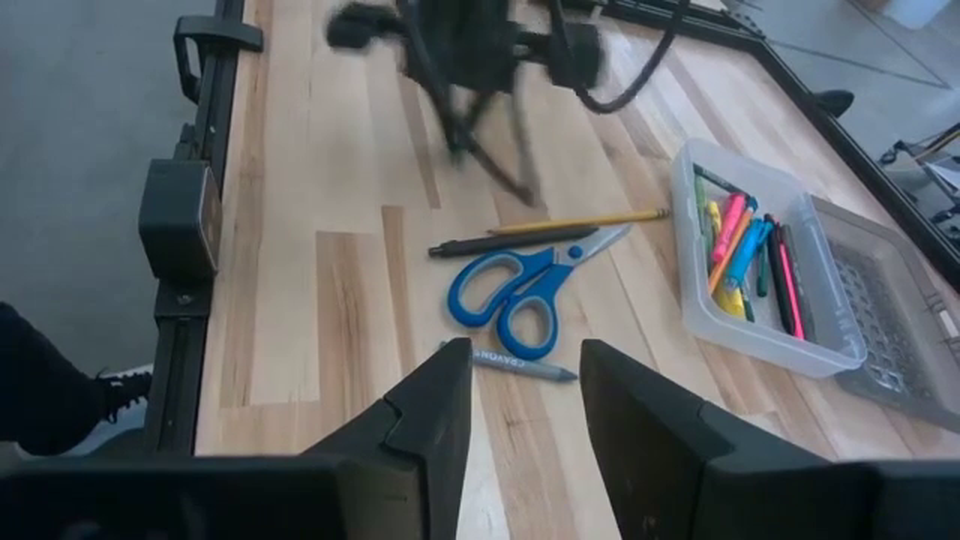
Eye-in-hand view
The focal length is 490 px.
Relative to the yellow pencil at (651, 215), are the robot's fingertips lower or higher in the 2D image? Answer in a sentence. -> In the 2D image, the robot's fingertips appear lower than the yellow pencil at (651, 215).
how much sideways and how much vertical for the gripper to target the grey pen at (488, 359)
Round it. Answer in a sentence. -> The in-plane displacement between the gripper axis and the grey pen at (488, 359) amounts to 1cm left and 9cm down.
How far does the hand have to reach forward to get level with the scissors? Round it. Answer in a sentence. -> The along-axis distance from the fingertips to the scissors works out to 22cm.
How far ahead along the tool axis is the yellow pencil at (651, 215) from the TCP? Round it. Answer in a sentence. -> The remaining forward travel before the fingers are even with the yellow pencil at (651, 215) is 32cm.
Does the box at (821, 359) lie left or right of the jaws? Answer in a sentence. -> Compared with the jaws, the box at (821, 359) is off to the right.
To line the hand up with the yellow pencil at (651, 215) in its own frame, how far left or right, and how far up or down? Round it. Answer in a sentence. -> To line the gripper up with the yellow pencil at (651, 215) in its own frame, it should move 14cm right and 5cm down.
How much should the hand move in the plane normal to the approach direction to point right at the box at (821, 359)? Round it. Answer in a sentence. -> In the gripper's frame, pointing the fingers straight at the box at (821, 359) calls for a shift of 23cm right and 12cm down.
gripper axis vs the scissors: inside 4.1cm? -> no
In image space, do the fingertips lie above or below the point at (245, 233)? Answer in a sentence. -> In the image, the fingertips are below the point at (245, 233).
